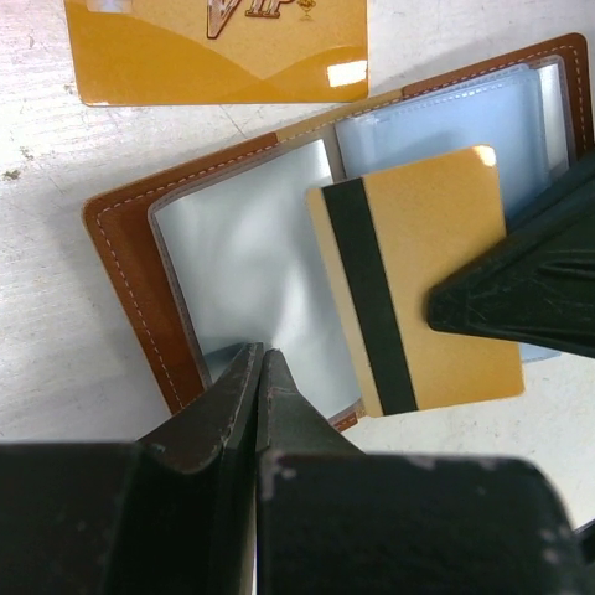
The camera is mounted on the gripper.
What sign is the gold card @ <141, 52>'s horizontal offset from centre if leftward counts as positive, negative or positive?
positive
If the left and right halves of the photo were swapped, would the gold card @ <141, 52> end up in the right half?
yes
